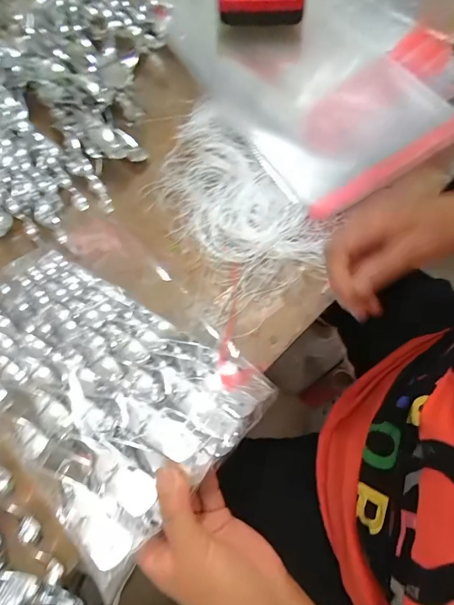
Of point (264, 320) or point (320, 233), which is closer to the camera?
point (264, 320)

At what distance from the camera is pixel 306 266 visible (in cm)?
39.9

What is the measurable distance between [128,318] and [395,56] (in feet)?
1.583

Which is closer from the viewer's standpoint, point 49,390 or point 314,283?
point 49,390

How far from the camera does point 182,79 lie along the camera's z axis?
1.697 ft

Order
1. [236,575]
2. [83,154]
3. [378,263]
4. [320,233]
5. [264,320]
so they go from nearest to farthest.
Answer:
[236,575] → [378,263] → [264,320] → [320,233] → [83,154]

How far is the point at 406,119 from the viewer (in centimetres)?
44.3

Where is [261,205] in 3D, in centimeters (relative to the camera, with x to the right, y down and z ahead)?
(4.0, -11.1, 42.3)

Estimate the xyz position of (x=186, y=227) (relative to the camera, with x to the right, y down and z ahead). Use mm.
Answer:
(-47, -87, 426)

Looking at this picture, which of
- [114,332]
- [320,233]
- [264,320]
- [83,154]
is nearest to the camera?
[114,332]

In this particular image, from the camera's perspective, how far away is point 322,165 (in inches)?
17.98

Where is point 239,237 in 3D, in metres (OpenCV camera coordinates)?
(0.013, -0.073, 0.410)

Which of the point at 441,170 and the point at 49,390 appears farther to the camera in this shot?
the point at 441,170

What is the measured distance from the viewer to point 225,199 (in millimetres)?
437

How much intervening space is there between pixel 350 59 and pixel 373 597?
671mm

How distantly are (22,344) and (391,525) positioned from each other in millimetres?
343

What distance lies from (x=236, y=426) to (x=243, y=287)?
0.156 metres

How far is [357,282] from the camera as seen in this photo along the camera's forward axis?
0.929ft

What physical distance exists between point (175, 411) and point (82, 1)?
0.585 metres

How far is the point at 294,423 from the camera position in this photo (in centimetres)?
103.7

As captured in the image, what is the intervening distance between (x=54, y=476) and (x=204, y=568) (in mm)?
124

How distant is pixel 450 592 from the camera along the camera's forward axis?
209mm

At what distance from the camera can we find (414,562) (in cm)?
24.4
